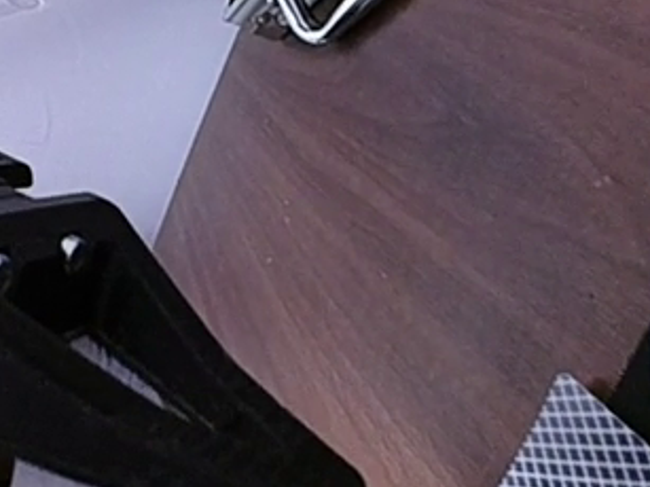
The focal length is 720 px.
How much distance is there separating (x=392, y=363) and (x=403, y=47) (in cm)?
11.6

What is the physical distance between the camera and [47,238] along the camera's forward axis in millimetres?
115

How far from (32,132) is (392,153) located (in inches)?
13.93

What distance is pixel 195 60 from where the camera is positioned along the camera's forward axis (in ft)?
1.663

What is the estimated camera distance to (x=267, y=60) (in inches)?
15.01

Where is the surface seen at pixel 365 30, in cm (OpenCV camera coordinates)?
(1.7, -8.8, 28.9)

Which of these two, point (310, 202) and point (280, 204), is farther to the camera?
point (280, 204)

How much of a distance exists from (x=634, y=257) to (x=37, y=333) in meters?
0.121

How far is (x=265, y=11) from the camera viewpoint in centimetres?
34.2

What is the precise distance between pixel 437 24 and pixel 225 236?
6.86 inches

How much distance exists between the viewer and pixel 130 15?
0.479m

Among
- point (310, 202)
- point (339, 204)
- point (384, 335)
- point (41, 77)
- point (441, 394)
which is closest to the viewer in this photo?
point (441, 394)

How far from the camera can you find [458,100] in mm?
220

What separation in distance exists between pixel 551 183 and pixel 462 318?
0.045 meters

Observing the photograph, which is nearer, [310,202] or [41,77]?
[310,202]

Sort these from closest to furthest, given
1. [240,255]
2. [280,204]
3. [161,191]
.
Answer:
1. [280,204]
2. [240,255]
3. [161,191]

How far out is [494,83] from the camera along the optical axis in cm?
20.5

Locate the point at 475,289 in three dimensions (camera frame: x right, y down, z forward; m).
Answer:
(0.041, 0.013, 0.193)

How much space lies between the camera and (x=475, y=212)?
0.201 m

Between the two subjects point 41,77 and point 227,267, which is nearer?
point 227,267

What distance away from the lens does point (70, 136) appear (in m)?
0.511

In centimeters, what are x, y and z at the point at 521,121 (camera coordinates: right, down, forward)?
(5.4, -3.3, 19.1)

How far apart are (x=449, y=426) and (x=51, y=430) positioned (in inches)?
4.93
